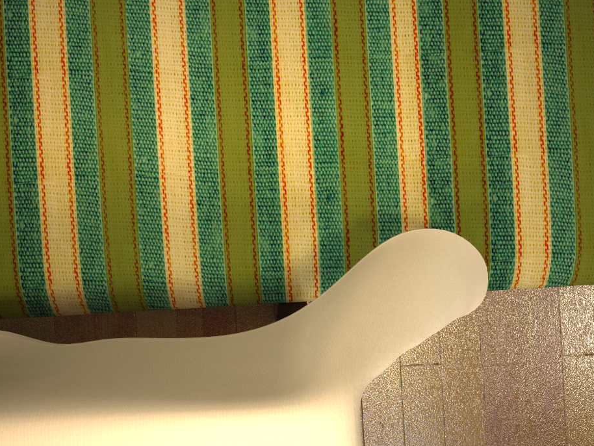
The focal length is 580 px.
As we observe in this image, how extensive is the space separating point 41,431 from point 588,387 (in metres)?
1.18

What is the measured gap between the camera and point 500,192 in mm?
932

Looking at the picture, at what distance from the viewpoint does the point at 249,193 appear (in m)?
0.92

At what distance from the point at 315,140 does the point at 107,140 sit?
0.33 meters

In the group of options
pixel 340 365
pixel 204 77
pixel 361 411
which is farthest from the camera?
pixel 361 411

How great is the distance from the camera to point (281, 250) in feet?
3.05

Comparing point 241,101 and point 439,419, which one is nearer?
point 241,101

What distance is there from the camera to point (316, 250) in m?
0.93

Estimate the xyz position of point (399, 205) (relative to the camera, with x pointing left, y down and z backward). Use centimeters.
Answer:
(-16, -3, -93)

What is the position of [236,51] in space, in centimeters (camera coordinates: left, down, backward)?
(10, -28, -92)

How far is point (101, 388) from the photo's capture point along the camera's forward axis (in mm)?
562

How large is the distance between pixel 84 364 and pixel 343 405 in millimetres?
309

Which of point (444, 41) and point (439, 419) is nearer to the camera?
point (444, 41)

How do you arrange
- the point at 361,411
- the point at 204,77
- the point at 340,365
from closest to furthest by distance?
the point at 340,365 → the point at 204,77 → the point at 361,411

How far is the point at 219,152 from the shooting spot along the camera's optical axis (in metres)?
0.92

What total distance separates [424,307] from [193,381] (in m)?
0.27

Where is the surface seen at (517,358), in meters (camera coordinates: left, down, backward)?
(-0.49, 0.30, -1.28)

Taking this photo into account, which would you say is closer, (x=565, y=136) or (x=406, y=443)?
(x=565, y=136)

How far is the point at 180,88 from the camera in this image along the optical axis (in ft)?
3.02

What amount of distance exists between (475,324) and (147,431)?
931mm

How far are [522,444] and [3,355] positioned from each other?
1081 mm

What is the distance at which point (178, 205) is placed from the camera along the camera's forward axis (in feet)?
3.03

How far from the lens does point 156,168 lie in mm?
921
